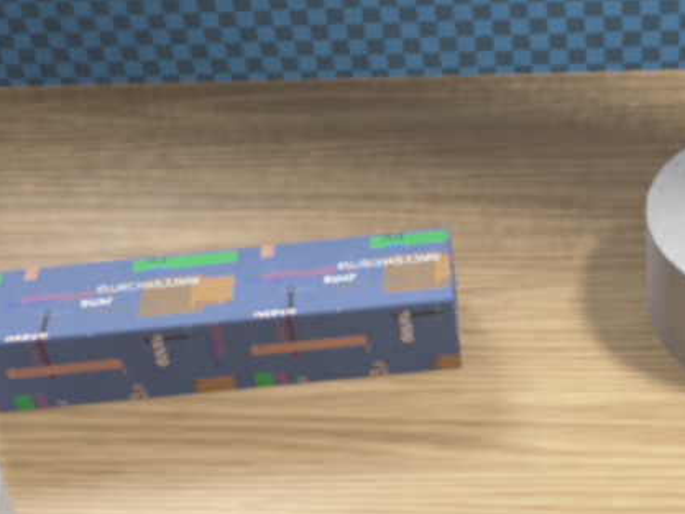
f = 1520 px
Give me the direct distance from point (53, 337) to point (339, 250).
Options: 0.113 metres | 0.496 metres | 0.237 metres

0.113 metres

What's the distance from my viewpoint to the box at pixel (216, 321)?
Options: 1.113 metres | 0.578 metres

0.578 metres

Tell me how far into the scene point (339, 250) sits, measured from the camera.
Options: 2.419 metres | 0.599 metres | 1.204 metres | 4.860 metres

0.599 metres

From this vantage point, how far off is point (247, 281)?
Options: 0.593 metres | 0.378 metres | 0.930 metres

0.593 metres

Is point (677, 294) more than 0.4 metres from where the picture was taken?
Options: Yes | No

Yes

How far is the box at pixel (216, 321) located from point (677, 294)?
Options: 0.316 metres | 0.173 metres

0.173 metres

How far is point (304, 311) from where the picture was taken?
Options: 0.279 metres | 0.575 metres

0.575 metres

